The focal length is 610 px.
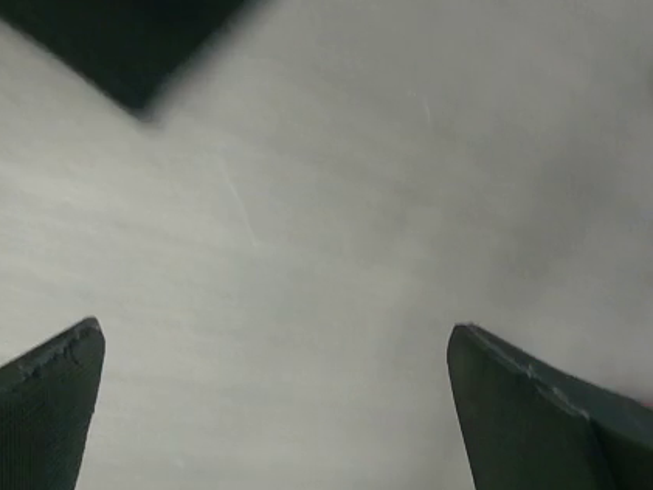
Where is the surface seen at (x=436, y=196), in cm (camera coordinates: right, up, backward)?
(6.8, 3.0, -38.6)

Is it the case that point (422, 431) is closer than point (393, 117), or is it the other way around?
point (393, 117)

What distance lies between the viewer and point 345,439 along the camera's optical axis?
0.434 m

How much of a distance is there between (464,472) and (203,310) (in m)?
0.291

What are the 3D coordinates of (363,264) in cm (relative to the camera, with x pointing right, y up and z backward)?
(2.3, -1.2, -38.2)

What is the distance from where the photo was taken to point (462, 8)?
13.56 inches

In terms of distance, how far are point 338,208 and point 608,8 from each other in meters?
0.211

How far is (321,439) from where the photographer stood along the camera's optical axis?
424mm

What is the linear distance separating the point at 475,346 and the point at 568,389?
0.105 ft

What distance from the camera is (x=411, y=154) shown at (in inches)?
14.43

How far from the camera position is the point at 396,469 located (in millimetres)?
471

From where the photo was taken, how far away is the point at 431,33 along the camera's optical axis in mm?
342

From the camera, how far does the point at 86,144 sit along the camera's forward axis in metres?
0.285

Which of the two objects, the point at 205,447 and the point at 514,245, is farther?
the point at 514,245

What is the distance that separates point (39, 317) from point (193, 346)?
8.7 cm

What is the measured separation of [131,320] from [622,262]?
0.379 metres

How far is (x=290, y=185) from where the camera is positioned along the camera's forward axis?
13.35 inches

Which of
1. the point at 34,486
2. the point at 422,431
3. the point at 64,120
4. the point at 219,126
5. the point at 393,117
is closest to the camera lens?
the point at 34,486

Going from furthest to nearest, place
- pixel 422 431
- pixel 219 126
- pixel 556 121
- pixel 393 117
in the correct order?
1. pixel 422 431
2. pixel 556 121
3. pixel 393 117
4. pixel 219 126

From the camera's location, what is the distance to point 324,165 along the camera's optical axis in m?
0.344

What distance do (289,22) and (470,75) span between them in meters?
0.119

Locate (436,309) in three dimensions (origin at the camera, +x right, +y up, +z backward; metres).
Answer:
(0.075, -0.044, -0.423)

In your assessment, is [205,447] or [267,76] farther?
[205,447]
